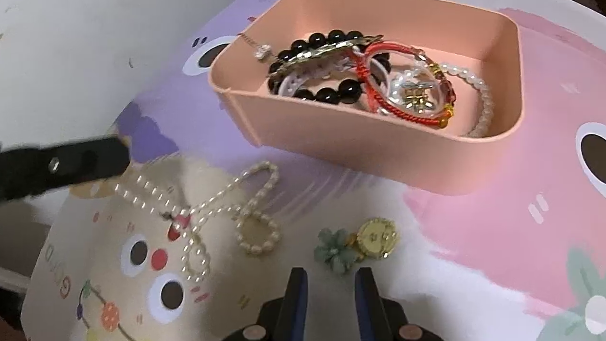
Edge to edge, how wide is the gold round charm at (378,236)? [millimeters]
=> roughly 19 mm
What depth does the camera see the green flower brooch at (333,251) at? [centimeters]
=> roughly 14.1 cm
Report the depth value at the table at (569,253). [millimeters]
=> roughly 114 mm
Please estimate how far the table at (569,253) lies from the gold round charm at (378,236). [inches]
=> roughly 4.2 in
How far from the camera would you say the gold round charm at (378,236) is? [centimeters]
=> roughly 13.8 cm
